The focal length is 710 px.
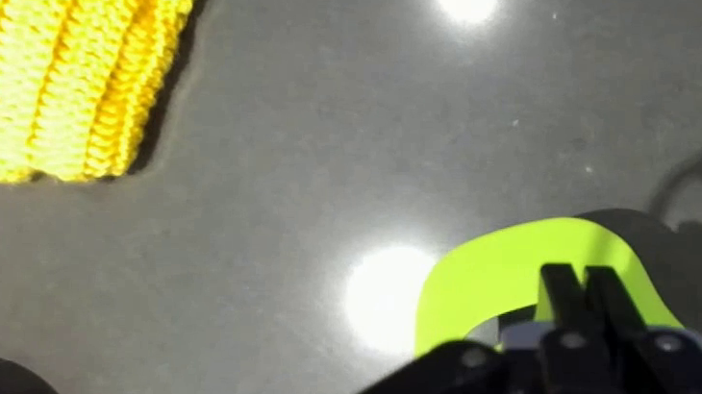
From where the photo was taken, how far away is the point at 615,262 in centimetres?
24.0

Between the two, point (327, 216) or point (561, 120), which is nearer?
point (561, 120)

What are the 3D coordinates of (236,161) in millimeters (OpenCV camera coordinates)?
(-59, -18, 385)

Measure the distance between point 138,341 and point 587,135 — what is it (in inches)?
10.20

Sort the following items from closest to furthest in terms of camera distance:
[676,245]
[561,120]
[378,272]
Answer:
[676,245] < [561,120] < [378,272]

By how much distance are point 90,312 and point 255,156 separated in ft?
0.415

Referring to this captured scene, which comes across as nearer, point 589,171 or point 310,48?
point 589,171

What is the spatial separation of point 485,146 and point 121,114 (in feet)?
0.602

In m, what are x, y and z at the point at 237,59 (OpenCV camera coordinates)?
(-0.058, -0.072, 0.388)

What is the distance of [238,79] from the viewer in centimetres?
38.7

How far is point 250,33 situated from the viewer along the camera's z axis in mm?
387

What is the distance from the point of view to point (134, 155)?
0.386m

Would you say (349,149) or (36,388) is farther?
(36,388)

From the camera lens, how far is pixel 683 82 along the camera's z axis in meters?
0.316

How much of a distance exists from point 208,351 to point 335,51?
17.1cm

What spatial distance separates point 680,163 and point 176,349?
0.275 m

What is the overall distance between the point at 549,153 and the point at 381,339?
0.412 feet

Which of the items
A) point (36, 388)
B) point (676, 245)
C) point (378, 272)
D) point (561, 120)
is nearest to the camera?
point (676, 245)

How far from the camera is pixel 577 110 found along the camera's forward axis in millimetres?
331

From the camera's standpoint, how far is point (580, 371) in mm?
111

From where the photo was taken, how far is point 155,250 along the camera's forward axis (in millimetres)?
397

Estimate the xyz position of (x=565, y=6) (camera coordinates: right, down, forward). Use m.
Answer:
(0.104, -0.093, 0.336)

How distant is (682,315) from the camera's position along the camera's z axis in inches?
12.21
